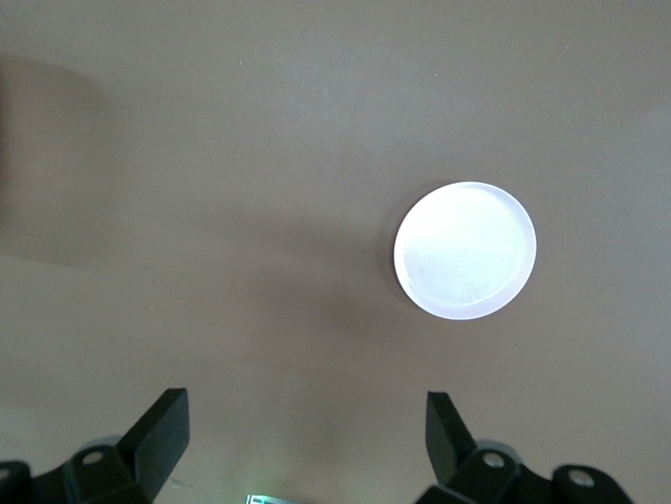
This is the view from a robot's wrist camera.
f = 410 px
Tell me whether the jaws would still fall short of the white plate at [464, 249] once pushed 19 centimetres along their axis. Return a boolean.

True

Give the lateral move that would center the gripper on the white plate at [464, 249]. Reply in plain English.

The lateral offset of the white plate at [464, 249] from the gripper fingertips is 185 millimetres to the right.

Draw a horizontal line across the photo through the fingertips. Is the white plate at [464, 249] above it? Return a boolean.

True.

